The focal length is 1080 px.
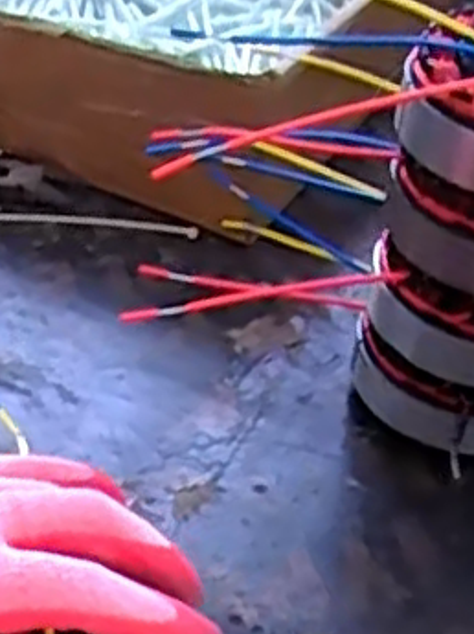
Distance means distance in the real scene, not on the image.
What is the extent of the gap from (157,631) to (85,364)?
180 mm

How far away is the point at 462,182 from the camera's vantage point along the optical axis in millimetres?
365

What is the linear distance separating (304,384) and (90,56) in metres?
0.18

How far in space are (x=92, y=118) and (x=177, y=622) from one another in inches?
11.24

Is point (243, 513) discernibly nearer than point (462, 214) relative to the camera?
No

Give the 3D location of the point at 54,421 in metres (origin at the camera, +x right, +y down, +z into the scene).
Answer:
(-0.074, 0.043, 0.435)

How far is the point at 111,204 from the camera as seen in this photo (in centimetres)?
54.5

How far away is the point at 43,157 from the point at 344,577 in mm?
272

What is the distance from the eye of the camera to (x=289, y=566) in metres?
0.40

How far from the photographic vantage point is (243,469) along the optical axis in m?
0.43

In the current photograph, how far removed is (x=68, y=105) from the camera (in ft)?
1.70

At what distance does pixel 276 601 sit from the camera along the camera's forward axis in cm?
38.3

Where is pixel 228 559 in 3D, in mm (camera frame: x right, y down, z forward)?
(-3, 88, 392)

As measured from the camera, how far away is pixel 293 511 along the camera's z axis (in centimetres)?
41.5

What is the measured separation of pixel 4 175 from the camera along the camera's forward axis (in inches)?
21.29

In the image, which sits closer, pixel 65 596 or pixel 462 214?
pixel 65 596

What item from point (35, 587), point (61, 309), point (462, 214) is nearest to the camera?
point (35, 587)

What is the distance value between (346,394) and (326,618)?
0.11m

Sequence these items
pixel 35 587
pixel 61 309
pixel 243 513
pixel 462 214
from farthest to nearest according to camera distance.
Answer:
pixel 61 309 → pixel 243 513 → pixel 462 214 → pixel 35 587

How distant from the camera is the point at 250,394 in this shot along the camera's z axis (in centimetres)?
45.8

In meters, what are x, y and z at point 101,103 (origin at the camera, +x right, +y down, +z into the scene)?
(-0.064, -0.100, 0.510)

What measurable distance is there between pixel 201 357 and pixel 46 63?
0.16 m

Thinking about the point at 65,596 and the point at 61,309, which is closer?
the point at 65,596
